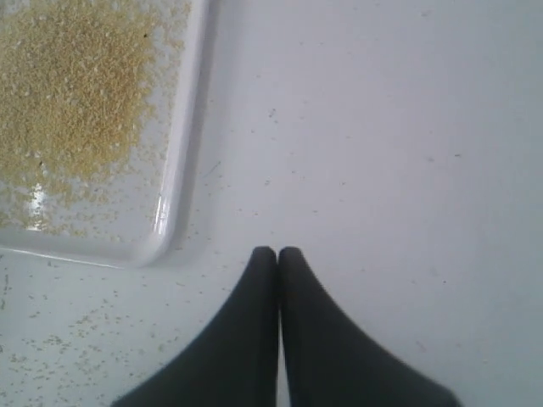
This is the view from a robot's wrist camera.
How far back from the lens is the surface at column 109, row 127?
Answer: 0.332 m
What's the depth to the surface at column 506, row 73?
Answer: 0.330 m
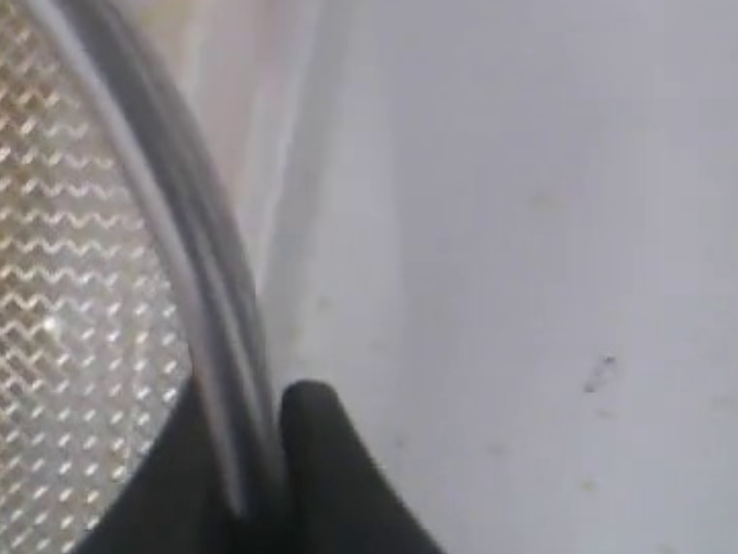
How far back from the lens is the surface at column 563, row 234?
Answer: 0.168 m
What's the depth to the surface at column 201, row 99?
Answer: 0.159 m
